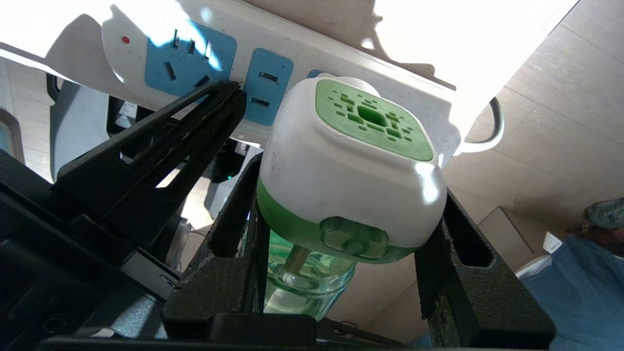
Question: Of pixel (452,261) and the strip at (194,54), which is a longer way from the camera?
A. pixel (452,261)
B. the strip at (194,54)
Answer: B

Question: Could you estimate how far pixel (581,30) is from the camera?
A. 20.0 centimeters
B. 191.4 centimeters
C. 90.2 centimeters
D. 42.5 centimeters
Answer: C

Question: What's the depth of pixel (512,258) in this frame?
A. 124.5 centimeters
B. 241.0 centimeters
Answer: A

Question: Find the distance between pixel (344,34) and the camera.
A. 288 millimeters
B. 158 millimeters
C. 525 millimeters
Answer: B

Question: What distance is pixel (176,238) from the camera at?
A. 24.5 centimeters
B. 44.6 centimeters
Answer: B

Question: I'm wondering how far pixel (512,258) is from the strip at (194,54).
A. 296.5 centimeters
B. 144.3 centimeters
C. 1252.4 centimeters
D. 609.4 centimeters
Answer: B

